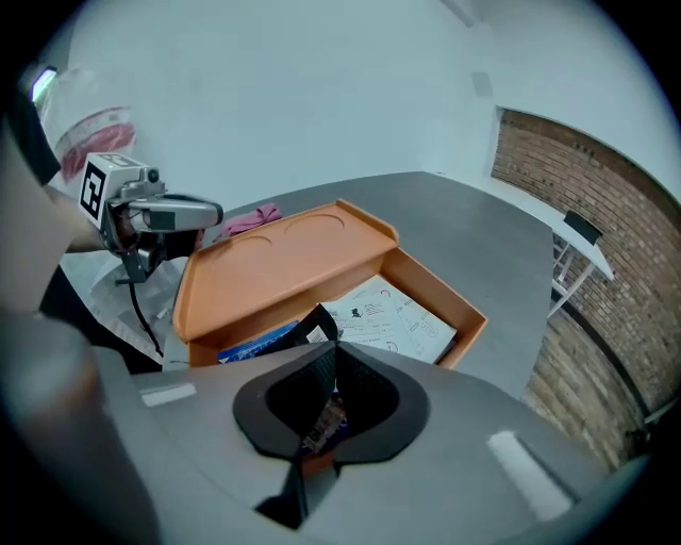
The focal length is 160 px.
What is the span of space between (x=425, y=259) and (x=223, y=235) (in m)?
0.46

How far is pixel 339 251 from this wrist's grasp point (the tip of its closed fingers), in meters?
0.09

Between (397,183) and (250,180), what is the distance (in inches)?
22.64

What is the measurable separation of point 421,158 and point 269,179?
33.75 inches

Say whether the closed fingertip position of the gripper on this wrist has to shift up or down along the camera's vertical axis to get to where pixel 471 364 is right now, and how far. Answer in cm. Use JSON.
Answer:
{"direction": "down", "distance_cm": 5.2}

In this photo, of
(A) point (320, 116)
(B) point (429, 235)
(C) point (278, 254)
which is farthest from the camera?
(A) point (320, 116)

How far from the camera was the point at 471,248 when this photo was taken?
0.27 m

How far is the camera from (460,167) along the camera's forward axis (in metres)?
1.01

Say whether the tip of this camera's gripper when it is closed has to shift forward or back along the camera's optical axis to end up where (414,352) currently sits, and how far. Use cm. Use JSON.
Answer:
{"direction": "forward", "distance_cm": 2.7}

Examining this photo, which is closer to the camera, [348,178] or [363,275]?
[363,275]

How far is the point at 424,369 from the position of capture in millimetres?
66

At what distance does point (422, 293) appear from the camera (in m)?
0.17

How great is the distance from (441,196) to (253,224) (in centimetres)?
60.9

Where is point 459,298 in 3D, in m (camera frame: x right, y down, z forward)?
(0.112, 0.031, 0.131)

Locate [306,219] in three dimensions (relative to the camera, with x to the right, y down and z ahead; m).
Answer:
(-0.048, -0.067, 0.226)

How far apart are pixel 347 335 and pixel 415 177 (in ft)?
2.78

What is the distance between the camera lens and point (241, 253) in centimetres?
17.9

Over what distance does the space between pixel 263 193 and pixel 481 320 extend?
68.9 centimetres

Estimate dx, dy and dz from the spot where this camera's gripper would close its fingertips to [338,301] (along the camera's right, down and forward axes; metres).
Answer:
(0.005, -0.011, 0.081)

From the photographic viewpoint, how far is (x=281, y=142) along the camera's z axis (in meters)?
0.47

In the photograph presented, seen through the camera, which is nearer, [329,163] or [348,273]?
[348,273]

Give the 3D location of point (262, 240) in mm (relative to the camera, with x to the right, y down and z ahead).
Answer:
(-102, -34, 197)

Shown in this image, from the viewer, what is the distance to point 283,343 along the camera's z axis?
0.14 metres

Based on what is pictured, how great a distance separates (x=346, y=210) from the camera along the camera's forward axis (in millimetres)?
235

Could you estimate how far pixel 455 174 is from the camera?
83.7 centimetres

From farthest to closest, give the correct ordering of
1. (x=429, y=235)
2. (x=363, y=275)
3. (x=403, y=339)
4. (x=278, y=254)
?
(x=429, y=235) > (x=363, y=275) > (x=278, y=254) > (x=403, y=339)

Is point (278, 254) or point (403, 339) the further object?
point (278, 254)
